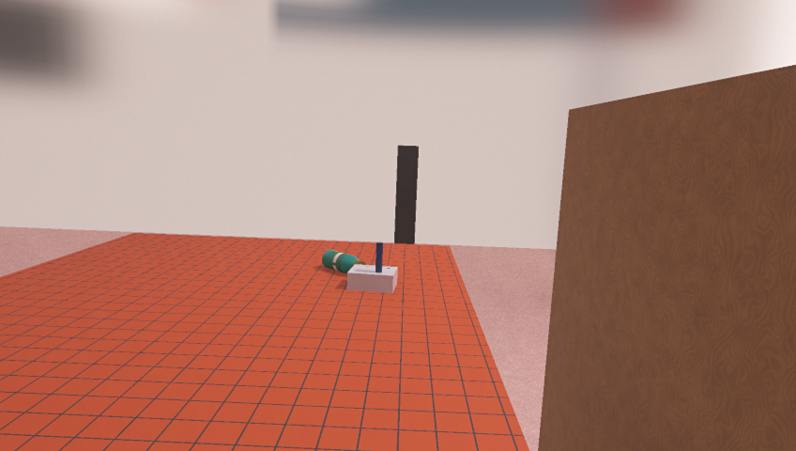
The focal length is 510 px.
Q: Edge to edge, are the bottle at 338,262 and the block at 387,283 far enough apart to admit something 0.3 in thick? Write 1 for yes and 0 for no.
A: 1
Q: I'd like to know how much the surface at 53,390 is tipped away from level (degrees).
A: 0°
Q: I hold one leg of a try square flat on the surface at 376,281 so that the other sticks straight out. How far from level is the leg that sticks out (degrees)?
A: 0°
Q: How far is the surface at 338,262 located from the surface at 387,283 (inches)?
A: 6.6 in
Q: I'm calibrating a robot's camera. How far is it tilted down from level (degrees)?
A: 9°
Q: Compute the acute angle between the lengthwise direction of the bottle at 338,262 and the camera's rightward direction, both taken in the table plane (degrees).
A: 43°
